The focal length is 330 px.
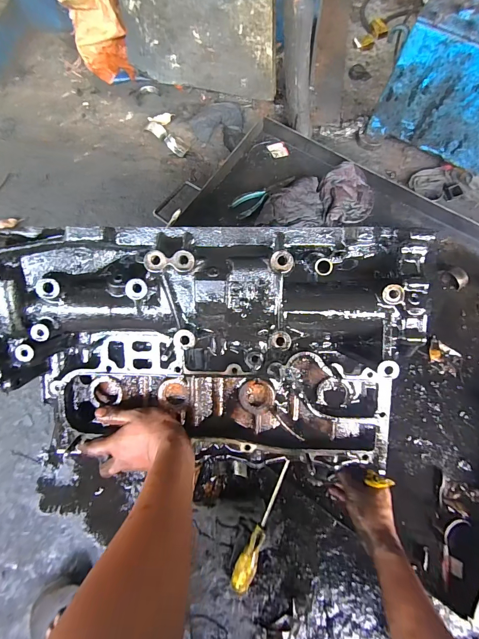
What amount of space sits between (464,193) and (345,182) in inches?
11.69

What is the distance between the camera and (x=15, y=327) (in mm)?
353

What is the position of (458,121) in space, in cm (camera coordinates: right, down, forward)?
(48.7, -44.4, 69.4)

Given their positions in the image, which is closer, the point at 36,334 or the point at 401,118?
the point at 36,334

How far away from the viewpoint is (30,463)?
26.72 inches

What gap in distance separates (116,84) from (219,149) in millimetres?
411

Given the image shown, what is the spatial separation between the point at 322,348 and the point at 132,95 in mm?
943

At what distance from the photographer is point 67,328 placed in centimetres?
37.3

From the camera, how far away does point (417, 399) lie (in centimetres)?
69.3

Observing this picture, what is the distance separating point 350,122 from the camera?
33.57 inches

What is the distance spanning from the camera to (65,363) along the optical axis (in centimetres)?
45.3

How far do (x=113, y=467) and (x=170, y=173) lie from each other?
697mm

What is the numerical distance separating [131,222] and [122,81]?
0.51 metres

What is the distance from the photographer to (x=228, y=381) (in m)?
0.47

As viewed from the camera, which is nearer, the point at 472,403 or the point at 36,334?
the point at 36,334

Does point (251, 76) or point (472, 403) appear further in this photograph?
point (251, 76)

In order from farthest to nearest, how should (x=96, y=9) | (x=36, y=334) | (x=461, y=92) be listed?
(x=96, y=9)
(x=461, y=92)
(x=36, y=334)

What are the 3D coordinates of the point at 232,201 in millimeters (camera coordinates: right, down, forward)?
(-18, -293, 773)

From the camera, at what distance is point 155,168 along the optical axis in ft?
2.73

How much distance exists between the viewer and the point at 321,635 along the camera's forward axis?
0.62m

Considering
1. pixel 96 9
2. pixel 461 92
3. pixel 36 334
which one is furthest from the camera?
pixel 96 9

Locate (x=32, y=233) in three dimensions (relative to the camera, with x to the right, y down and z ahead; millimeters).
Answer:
(-223, -94, 335)

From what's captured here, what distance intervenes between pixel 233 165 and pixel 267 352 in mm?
588
